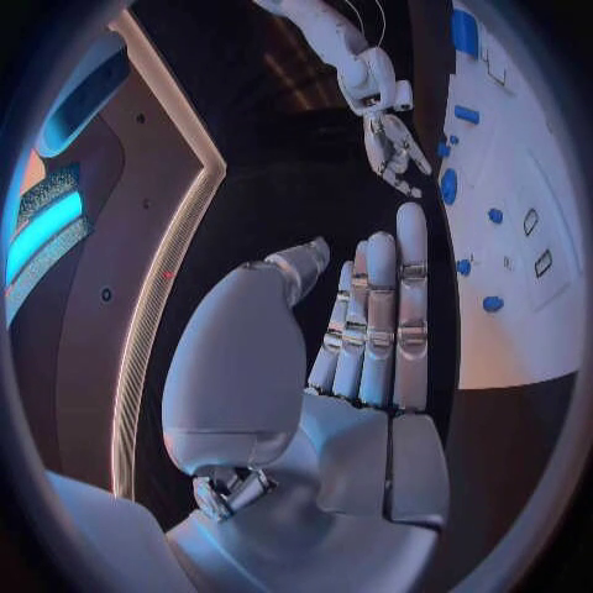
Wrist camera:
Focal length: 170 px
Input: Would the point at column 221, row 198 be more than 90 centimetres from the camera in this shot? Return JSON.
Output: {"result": true}
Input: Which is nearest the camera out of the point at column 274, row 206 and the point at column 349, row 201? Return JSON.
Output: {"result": "point at column 349, row 201"}
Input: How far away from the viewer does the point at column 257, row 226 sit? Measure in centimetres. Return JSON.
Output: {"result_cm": 102.7}
